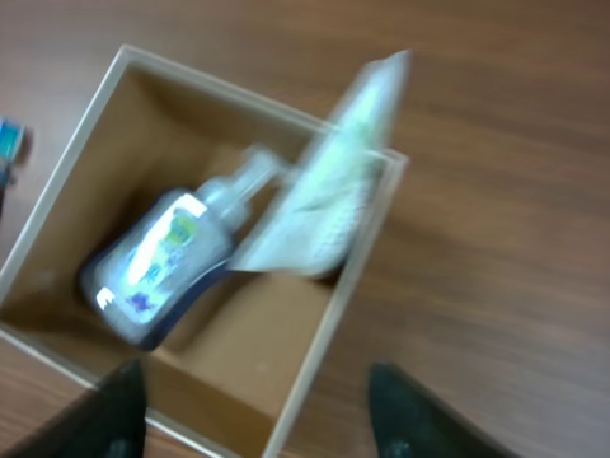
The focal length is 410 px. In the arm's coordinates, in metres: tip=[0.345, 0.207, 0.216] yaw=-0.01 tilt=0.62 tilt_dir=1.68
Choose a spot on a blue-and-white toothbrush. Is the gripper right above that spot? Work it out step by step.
Blue-and-white toothbrush: at (5, 138)
Spot straight below the gripper: (295, 328)
Error right in the picture ≈ -0.251 m
Error up in the picture ≈ 0.159 m
Picture right, in the arm's axes = (cos(yaw), sin(yaw)) = (cos(-0.01), sin(-0.01)) = (1.000, -0.010)
Picture up, in the arm's axes = (-sin(yaw), cos(yaw)) = (0.010, 1.000)
Move = error right * picture right + error up * picture up = -0.251 * (1.000, -0.010) + 0.159 * (0.010, 1.000) = (-0.249, 0.162) m
New position = tip + move = (0.345, 0.207) + (-0.249, 0.162) = (0.096, 0.369) m
Length of the move = sqrt((-0.249)^2 + 0.162^2) = 0.297 m
Lined up (within 0.02 m)? 0.297 >= 0.02, so no
